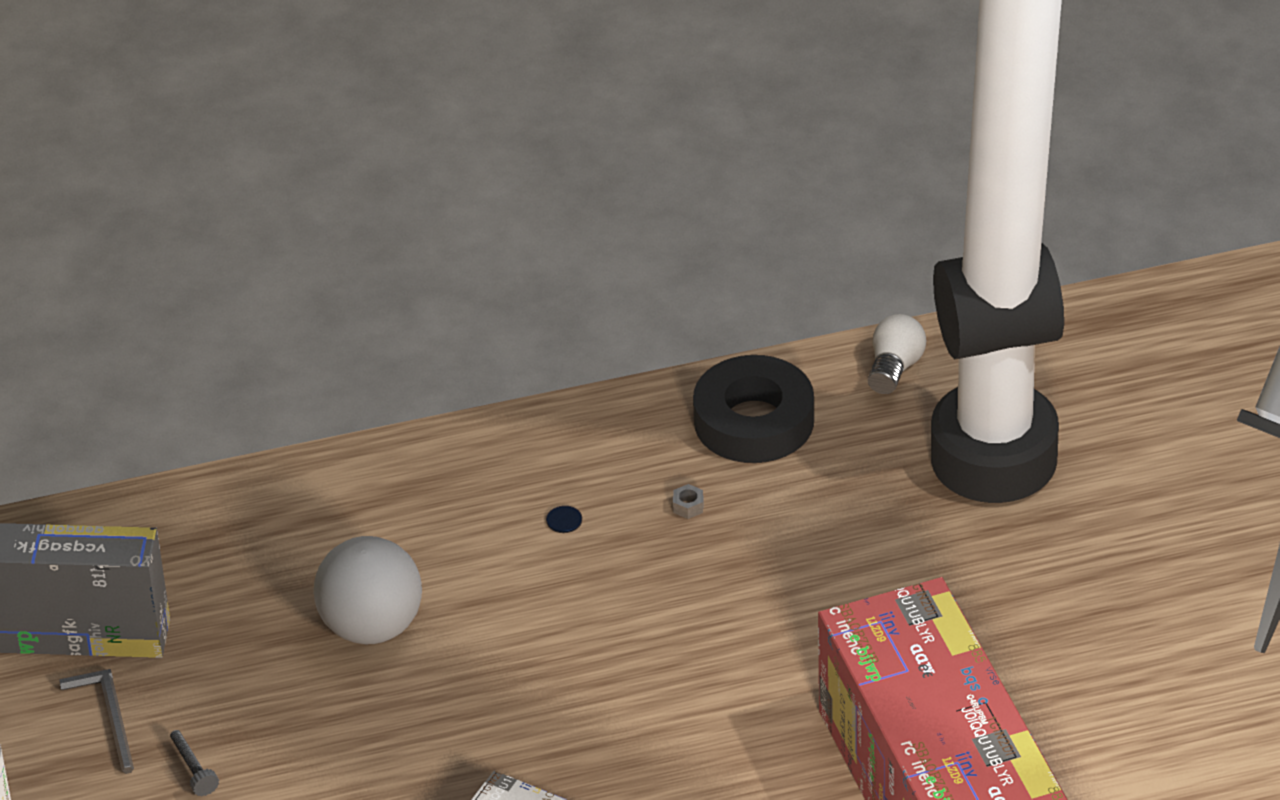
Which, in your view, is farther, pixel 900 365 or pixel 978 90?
pixel 900 365

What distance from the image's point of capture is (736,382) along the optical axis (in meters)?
2.577

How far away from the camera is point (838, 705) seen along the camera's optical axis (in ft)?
7.802

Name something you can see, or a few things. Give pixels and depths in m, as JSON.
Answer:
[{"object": "ball", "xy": [367, 590], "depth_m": 2.427}, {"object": "bulb", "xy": [895, 351], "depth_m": 2.581}]

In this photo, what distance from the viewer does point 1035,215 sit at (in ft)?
7.856

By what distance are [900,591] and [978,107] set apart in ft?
0.816

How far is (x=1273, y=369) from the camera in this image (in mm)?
2047

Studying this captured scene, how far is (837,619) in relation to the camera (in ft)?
7.754

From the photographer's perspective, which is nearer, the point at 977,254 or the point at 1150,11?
the point at 977,254

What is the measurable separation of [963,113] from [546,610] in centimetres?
133.7

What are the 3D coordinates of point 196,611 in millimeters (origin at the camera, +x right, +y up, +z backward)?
(-236, -112, -2488)

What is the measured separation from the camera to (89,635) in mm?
2456

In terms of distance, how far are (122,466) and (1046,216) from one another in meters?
0.746

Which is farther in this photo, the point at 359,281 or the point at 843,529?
the point at 359,281

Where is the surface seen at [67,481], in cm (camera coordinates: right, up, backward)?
(-42.4, -6.0, -346.7)

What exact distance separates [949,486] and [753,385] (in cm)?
13.0

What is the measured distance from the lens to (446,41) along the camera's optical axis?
150.52 inches

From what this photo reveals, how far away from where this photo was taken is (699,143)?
372.1cm
